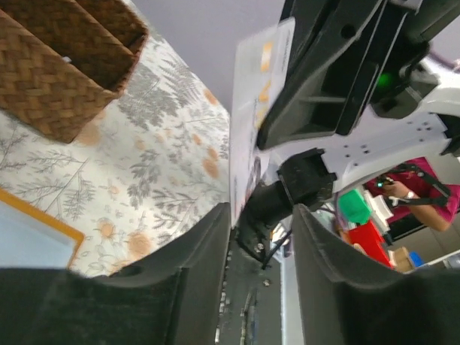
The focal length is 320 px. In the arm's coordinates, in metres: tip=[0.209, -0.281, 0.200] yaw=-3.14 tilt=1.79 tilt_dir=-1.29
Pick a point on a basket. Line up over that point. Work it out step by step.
Basket: at (44, 28)
Where the gripper would land: below the picture
Gap right in the picture ≈ -0.181 m
Gap up in the picture ≈ 0.231 m
Picture right, in the arm's axes = (cos(yaw), sin(yaw)) = (cos(-3.14), sin(-3.14)) = (-1.000, -0.002)
Picture up, in the arm's axes = (-sin(yaw), cos(yaw)) = (0.002, -1.000)
Move = gap right × picture right + gap up × picture up = -0.181 × (-1.000, -0.002) + 0.231 × (0.002, -1.000) = (0.181, -0.231) m
Goal = tip + move = (0.209, -0.281) + (0.181, -0.231) = (0.390, -0.512) m
Length of the move = √(0.181² + (-0.231)²) = 0.293 m
Lined up already (within 0.02 m)? 0.293 ≥ 0.02, so no
